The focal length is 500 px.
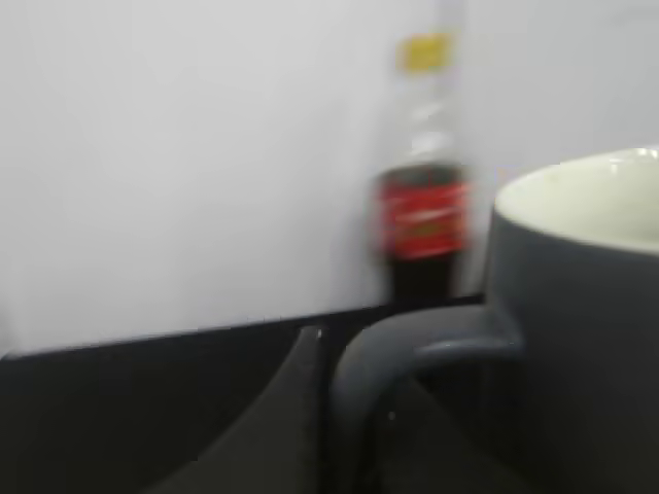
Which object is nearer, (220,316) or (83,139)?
(83,139)

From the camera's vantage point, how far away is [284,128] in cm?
39.3

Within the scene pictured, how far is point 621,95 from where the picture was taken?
403mm

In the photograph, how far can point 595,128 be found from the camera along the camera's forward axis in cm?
41.3

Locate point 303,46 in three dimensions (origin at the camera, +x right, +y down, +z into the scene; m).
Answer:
(-0.019, -0.133, 0.370)

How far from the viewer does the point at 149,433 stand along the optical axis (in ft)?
1.156

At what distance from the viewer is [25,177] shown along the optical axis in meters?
0.396

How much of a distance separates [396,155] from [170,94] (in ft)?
0.610

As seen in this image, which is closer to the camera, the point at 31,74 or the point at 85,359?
the point at 31,74

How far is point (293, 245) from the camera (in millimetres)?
433

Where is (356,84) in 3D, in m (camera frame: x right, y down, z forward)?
(0.020, -0.110, 0.383)

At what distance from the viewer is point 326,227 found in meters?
0.429

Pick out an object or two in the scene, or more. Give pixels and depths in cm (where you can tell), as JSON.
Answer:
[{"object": "cola bottle", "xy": [421, 207], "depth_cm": 29.8}, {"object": "gray cup", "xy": [578, 310]}]

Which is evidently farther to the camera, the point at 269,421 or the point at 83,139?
the point at 83,139

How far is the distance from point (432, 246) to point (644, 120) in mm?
237

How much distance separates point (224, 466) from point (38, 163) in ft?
1.291

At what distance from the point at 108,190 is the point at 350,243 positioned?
20.1 cm

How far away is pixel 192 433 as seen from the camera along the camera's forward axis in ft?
1.142
